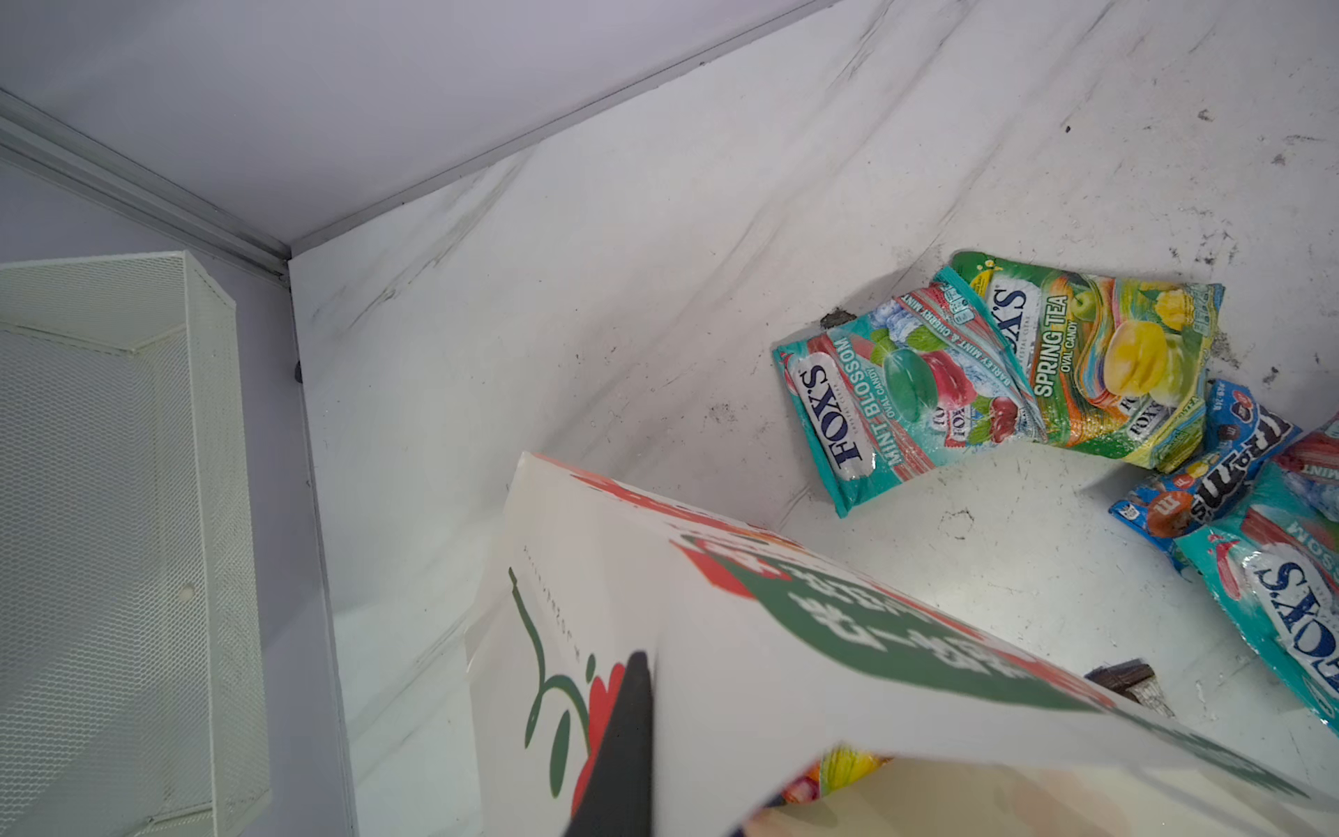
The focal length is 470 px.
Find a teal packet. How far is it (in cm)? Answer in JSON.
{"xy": [909, 388], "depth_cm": 33.7}
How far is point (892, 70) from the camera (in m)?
0.42
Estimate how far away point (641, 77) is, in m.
0.48
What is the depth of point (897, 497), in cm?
36.4
